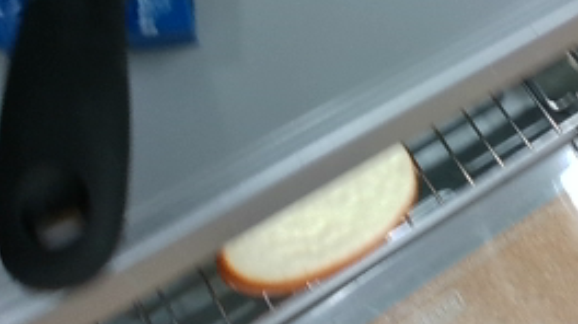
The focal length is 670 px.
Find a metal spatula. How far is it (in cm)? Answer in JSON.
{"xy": [62, 139], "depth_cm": 12.8}
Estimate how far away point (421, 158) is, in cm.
36.5
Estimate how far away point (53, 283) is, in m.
0.12
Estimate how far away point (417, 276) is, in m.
0.37
